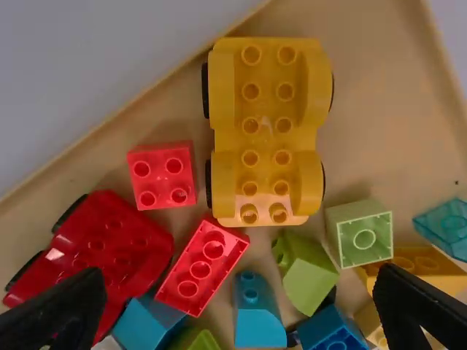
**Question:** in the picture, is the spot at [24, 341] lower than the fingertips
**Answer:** Yes.

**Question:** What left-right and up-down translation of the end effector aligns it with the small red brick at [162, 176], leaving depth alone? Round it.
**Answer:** Left by 0.04 m, up by 0.01 m.

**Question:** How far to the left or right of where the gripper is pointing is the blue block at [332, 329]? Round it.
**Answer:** Right by 0.06 m.

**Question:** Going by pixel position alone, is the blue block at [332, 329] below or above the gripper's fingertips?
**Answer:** Below.

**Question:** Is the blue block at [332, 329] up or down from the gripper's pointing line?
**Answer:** Down.

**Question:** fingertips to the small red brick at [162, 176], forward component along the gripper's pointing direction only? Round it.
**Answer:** 0.07 m.

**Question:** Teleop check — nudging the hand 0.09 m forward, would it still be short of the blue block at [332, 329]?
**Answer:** No.

